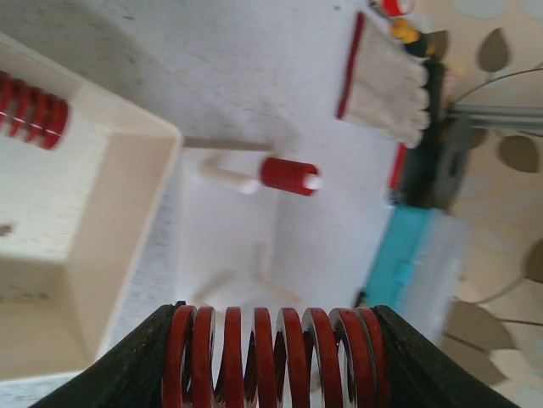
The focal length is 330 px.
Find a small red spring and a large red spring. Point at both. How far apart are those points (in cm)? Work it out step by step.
Small red spring: pixel (36, 114), depth ≈ 16.8 cm
Large red spring: pixel (362, 386), depth ≈ 5.8 cm
Difference across the image ≈ 16.0 cm
Depth difference = 16.8 - 5.8 = 11.0 cm
Total distance = sqrt(difference across the image^2 + depth difference^2) = sqrt(16.0^2 + 11.0^2) = 19.4 cm
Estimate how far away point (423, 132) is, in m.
0.63
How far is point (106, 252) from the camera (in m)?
0.20
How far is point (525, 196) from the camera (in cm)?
65.6
